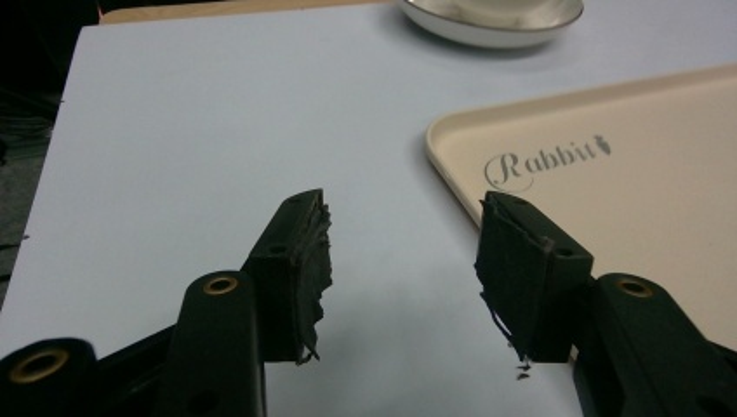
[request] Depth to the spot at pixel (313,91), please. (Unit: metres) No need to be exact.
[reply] 0.29 m
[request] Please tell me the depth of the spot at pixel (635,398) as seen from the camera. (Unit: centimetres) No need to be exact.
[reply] 5 cm
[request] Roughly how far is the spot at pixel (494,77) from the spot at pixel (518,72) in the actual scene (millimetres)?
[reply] 28 mm
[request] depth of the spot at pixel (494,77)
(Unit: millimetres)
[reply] 314 mm
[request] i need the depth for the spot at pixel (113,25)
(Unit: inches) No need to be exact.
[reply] 14 in
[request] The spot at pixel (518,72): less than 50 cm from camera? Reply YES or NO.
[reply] YES
